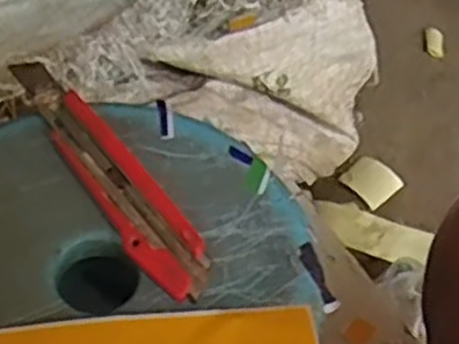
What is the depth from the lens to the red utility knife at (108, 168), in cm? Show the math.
Edges: (14, 64), (201, 293)
True size across the line of sight ≈ 15.8 cm
Apparent size = √((201 − 14)² + (293 − 64)²) = 296 px
Focal length ≈ 800 px
Depth = focal length × true size ÷ apparent size = 800 × 15.8 ÷ 296 = 42.7 cm
